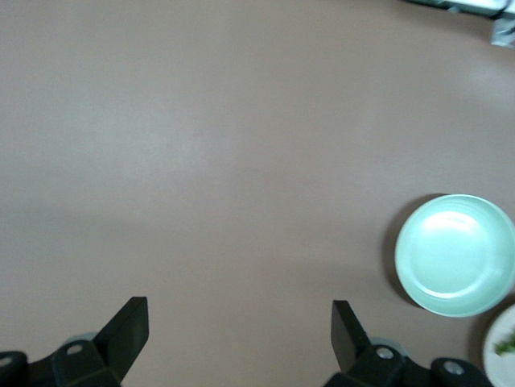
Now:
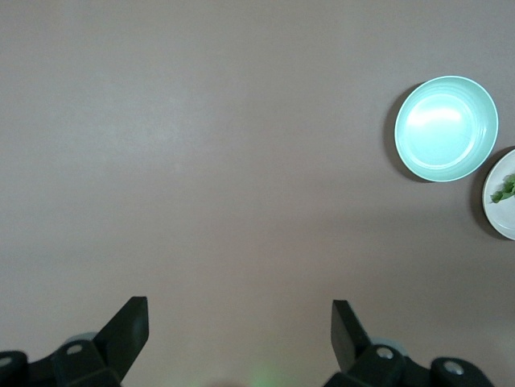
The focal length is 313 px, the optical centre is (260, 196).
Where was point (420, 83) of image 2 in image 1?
[439, 194]
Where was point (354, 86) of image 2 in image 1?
[363, 177]
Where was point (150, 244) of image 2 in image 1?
[80, 292]
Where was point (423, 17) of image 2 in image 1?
[457, 124]
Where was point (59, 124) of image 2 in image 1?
[17, 126]
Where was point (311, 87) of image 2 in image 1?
[315, 165]
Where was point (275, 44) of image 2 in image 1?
[287, 107]
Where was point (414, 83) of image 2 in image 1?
[431, 192]
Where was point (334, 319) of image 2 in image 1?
on the gripper
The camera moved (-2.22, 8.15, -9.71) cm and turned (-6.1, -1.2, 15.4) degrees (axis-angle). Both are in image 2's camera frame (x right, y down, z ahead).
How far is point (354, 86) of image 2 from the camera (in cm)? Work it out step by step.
Match in image 1: (363, 177)
Lens distortion: small
With the camera's turn undone = (363, 177) rotated by (6.1, 1.2, -15.4) degrees = (359, 115)
Parallax in y = 115 - 86 = 29 px
Pixels from centre = 115 - 196 = -81 px
Depth = (focal length * move down - pixels from centre * move ahead) / parallax = (313 * 8.15 - (-81) * (-9.71)) / 29 = (2550.95 - 786.51) / 29 = 1764.44 / 29 = 60.8 cm
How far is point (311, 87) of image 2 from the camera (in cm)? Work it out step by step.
Match in image 1: (315, 165)
Lens distortion: small
With the camera's turn undone = (315, 165) rotated by (6.1, 1.2, -15.4) degrees = (308, 116)
Parallax in y = 116 - 87 = 29 px
Pixels from centre = 116 - 196 = -80 px
Depth = (focal length * move down - pixels from centre * move ahead) / parallax = (313 * 8.15 - (-80) * (-9.71)) / 29 = (2550.95 - 776.8) / 29 = 1774.15 / 29 = 61.2 cm
